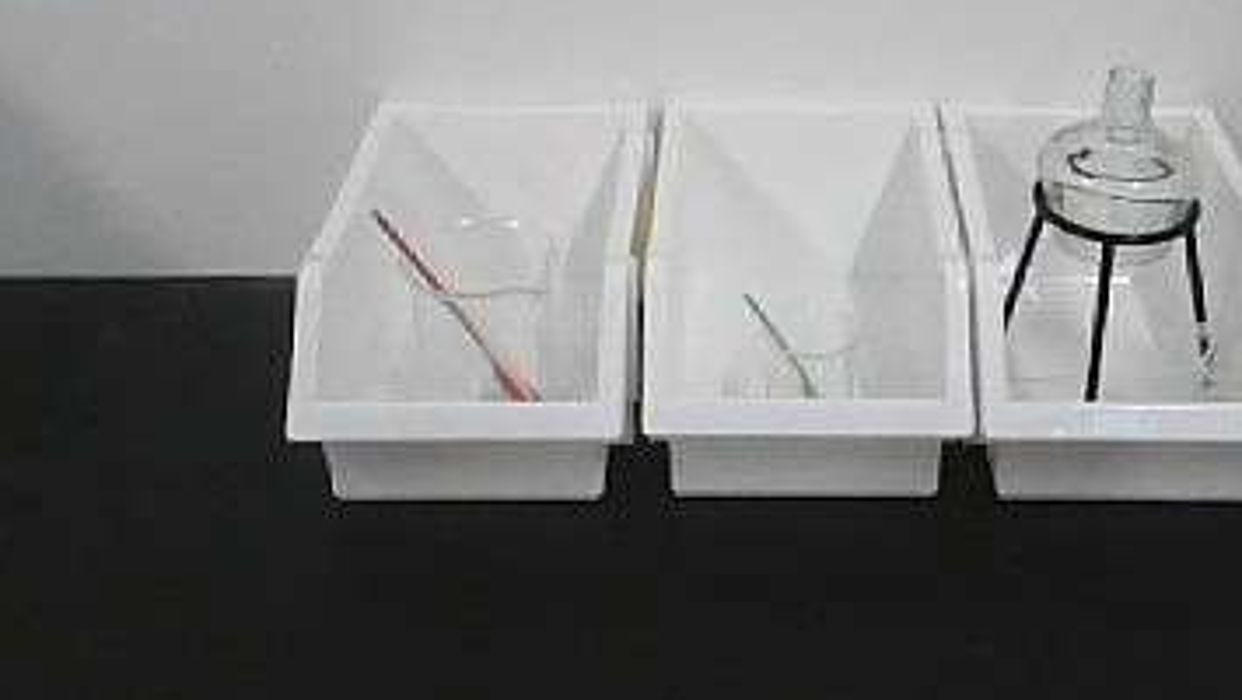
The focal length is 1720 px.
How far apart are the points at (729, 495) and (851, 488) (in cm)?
5.9
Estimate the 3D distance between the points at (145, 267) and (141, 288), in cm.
1.3
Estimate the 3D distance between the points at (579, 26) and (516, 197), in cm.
10.8
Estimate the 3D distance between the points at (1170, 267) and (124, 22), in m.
0.610
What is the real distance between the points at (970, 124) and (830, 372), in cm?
16.5
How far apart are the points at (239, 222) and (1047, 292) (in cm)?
47.3
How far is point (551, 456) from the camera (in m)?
0.813
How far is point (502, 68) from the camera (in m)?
0.971
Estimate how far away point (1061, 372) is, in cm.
93.3
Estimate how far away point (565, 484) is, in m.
0.828
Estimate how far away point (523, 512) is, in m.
0.832
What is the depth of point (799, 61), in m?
0.974
